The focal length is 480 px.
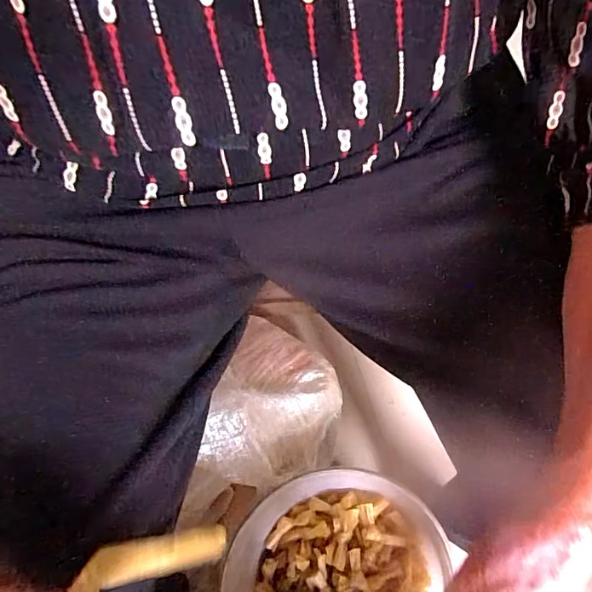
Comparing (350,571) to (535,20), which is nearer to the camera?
(535,20)

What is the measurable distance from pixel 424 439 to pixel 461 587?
0.521 m

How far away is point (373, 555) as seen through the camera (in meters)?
0.527

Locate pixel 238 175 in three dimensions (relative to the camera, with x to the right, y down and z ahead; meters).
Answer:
(-0.031, -0.070, 0.323)

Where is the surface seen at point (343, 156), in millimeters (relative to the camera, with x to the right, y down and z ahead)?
(35, -84, 319)

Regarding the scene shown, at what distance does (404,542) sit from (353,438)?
20.3cm

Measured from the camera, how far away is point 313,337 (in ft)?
2.677

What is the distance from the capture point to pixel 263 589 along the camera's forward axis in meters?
0.563

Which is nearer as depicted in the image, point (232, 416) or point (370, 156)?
point (370, 156)

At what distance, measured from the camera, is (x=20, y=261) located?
1.159ft

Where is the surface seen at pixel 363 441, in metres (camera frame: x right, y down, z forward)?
(0.110, 0.230, 0.708)

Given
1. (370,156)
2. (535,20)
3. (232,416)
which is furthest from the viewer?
(232,416)

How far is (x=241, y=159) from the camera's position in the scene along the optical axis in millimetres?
320

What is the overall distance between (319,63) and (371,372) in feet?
1.907

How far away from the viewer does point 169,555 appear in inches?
12.68

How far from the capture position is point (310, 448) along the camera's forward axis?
1.924 feet

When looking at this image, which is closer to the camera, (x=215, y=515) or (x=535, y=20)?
(x=535, y=20)

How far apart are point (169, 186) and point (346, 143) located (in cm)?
11.9

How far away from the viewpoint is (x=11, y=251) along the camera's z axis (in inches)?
14.03

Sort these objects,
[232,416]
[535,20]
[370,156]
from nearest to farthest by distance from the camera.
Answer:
[535,20]
[370,156]
[232,416]

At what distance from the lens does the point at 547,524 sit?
18.2cm

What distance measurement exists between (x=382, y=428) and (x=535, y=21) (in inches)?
22.62

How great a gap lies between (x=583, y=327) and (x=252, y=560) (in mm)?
504
